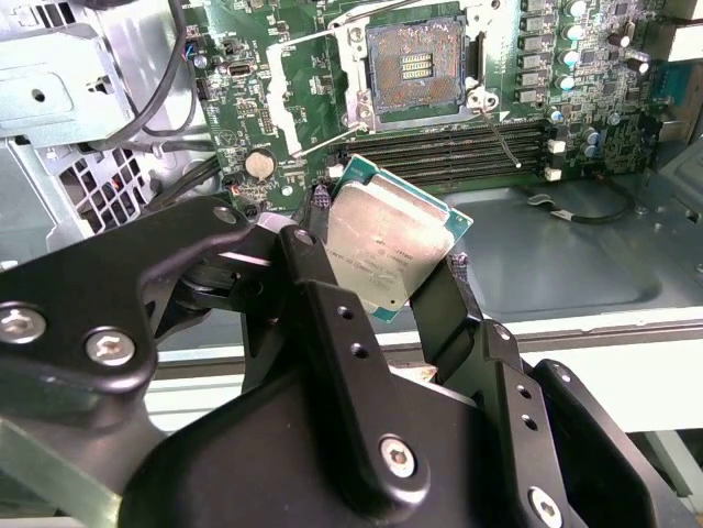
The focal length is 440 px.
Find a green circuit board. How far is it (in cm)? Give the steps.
Position in the image: (516, 50)
Edges: (202, 105), (659, 105)
Span in pixels = 659 − 202 = 457 px
Actual span ≈ 29.9 cm
Distance from the camera = focal length × actual span ÷ span in pixels = 440 × 29.9 ÷ 457 = 28.8 cm
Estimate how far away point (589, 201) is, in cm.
29.0
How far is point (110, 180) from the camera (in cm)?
28.5
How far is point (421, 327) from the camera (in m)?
0.148
